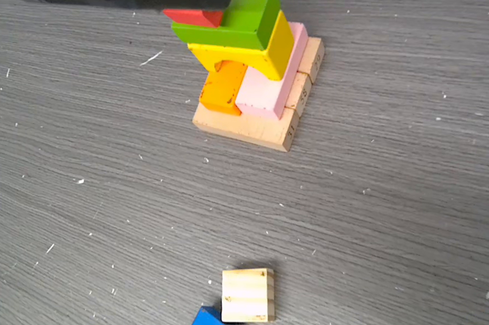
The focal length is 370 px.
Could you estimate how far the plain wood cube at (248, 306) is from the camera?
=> 0.221 meters
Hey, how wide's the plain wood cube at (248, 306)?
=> 0.032 meters
